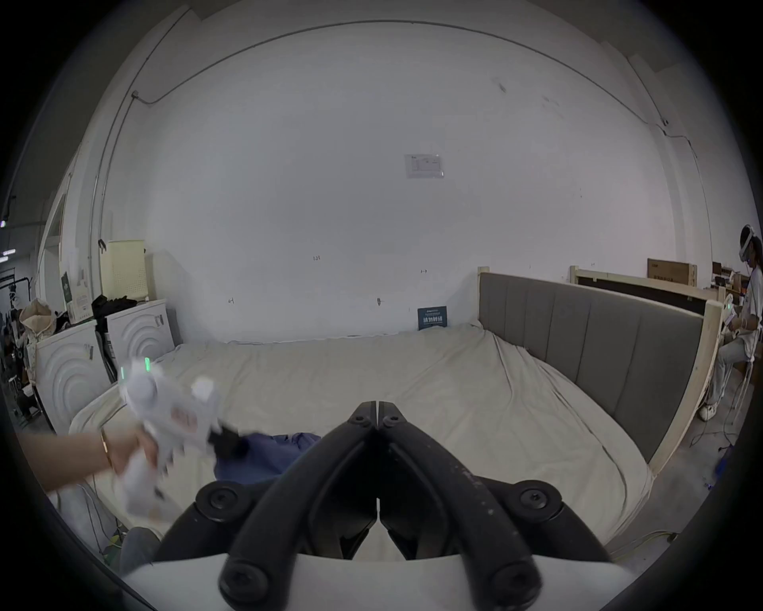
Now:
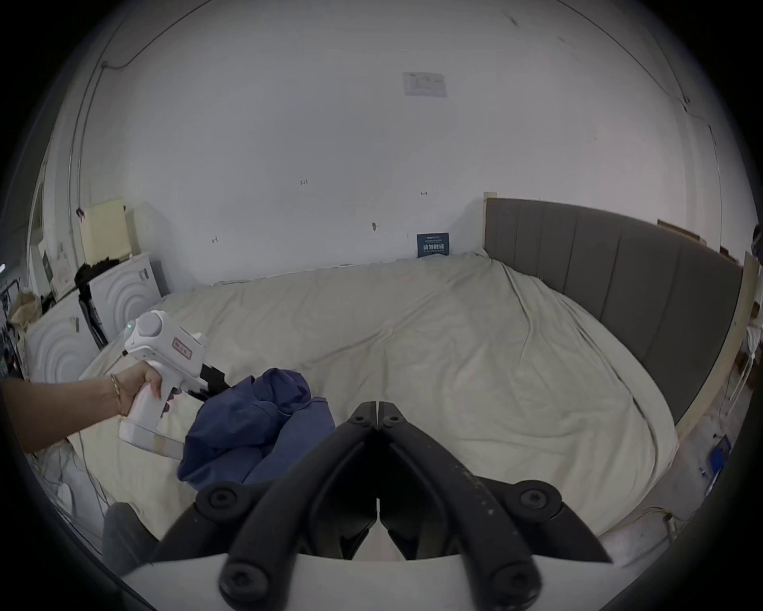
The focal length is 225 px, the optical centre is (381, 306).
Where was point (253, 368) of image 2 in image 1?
[275, 430]
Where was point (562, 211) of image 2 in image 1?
[542, 288]
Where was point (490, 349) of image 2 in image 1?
[475, 416]
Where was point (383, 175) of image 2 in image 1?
[387, 254]
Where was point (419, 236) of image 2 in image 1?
[419, 310]
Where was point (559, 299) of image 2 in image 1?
[540, 367]
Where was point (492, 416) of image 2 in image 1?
[473, 469]
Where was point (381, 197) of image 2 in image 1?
[385, 274]
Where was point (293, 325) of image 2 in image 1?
[308, 393]
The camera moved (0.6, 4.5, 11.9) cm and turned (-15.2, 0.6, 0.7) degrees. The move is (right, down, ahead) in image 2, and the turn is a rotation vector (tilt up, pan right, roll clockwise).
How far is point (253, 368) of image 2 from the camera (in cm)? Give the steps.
Same point in image 1: (275, 430)
Lens distortion: too large to triangulate
Estimated depth ≈ 44.2 cm
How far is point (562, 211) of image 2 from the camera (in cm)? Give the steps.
Same point in image 1: (542, 288)
Lens distortion: too large to triangulate
Estimated depth ≈ 47.7 cm
